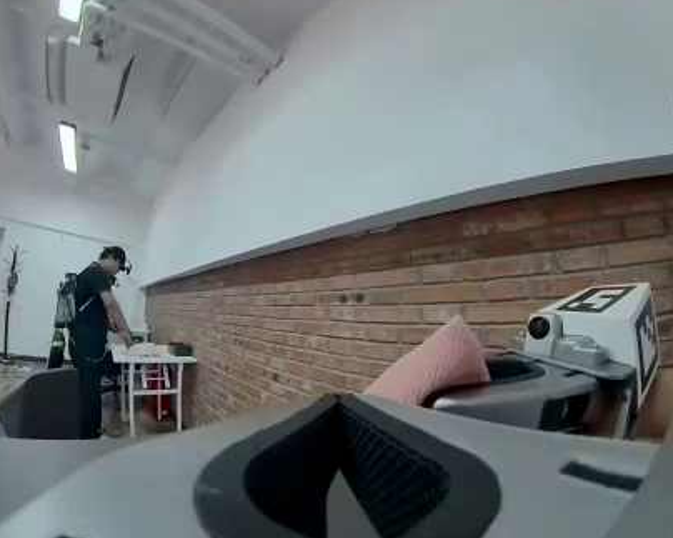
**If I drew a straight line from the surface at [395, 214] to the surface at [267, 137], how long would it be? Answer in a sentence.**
The real-world distance between the surface at [395, 214] and the surface at [267, 137] is approximately 100.2 centimeters.

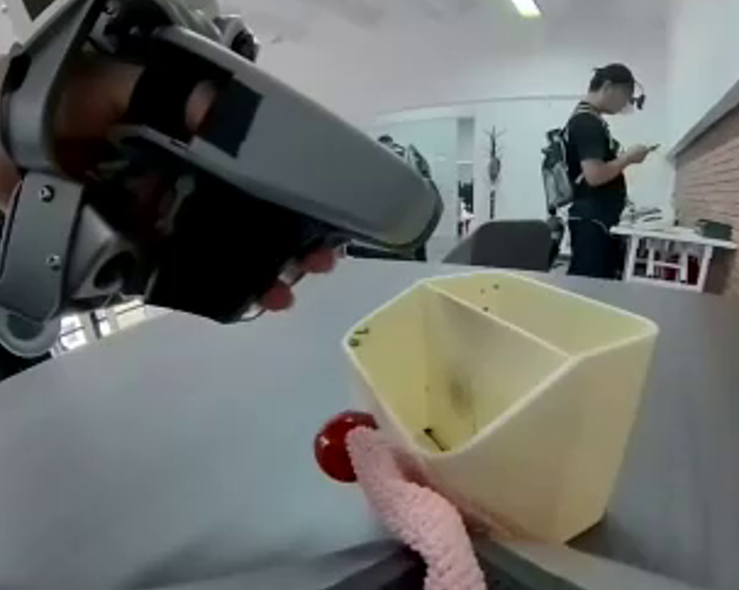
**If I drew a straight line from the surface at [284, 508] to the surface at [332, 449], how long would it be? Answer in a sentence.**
The real-world distance between the surface at [284, 508] and the surface at [332, 449] is approximately 8.0 centimeters.

